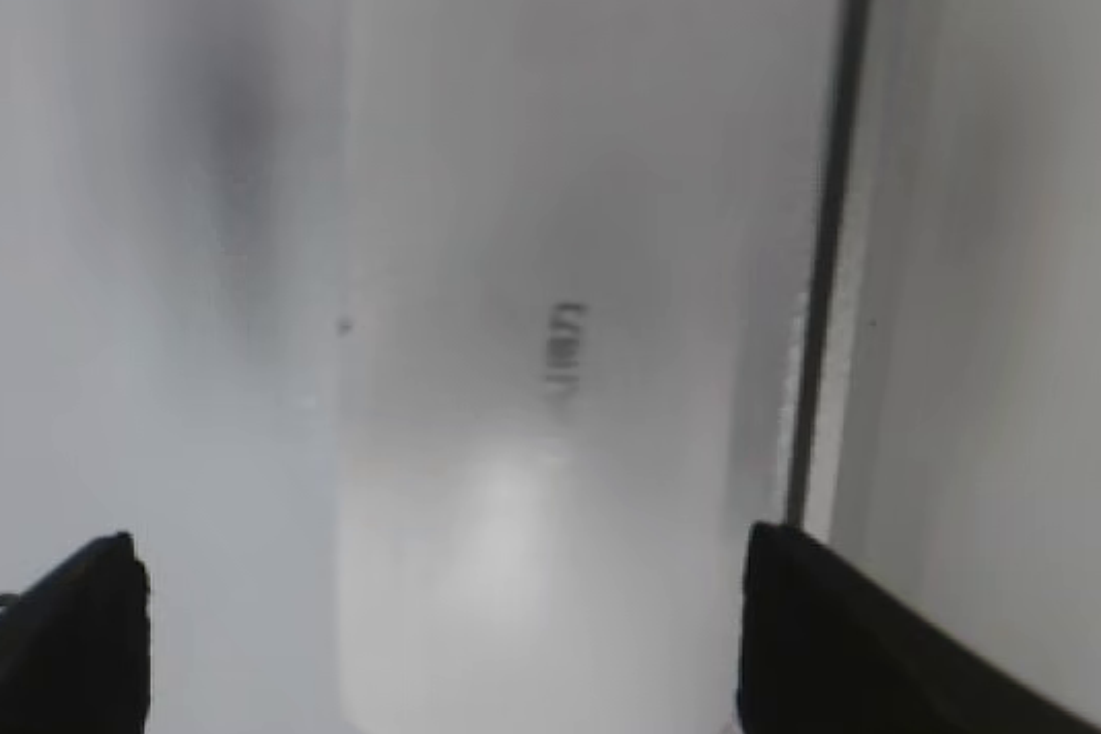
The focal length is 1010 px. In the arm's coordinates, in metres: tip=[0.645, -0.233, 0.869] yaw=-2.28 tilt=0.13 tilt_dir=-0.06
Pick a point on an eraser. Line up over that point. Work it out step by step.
Eraser: pixel (572, 345)
Going straight down, the gripper lands at: (456, 470)
Gap right in the image: about 0.016 m
Gap up in the image: about 0.021 m
Image right, in the arm's axes = (cos(yaw), sin(yaw)) = (cos(-2.28), sin(-2.28)) = (-0.651, -0.759)
Image up, in the arm's axes = (-sin(yaw), cos(yaw)) = (0.759, -0.651)
Move = gap right * image right + gap up * image up = 0.016 * (-0.651, -0.759) + 0.021 * (0.759, -0.651) = (0.006, -0.026) m
Goal = tip + move = (0.645, -0.233) + (0.006, -0.026) = (0.651, -0.259) m
Distance to move = sqrt(0.006^2 + (-0.026)^2) = 0.027 m
Already lined up (within 0.02 m)? 0.027 >= 0.02, so no
